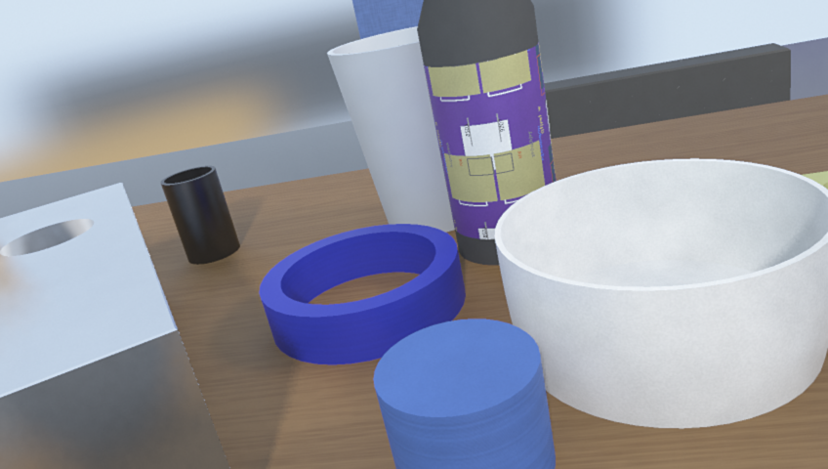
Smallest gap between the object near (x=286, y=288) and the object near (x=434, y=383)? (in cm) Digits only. 5.4
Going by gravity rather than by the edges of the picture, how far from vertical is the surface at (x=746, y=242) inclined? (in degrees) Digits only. 5
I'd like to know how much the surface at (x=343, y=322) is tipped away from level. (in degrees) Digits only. 90
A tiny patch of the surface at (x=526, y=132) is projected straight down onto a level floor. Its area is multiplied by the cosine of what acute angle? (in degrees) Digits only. 90
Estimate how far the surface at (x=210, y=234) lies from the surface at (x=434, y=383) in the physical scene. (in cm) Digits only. 27.1
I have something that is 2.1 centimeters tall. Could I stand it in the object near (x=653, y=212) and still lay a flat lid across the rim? Yep
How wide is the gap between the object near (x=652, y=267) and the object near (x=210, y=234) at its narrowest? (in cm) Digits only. 22.2
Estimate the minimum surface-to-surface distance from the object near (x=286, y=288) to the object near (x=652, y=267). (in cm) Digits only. 3.3
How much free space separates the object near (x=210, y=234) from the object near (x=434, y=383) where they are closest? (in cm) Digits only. 24.1
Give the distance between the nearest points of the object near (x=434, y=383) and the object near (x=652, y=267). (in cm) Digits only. 1.2
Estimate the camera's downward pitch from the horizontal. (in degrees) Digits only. 22
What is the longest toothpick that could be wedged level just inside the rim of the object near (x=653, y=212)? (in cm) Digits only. 11.1
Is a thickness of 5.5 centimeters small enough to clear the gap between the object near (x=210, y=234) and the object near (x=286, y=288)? Yep
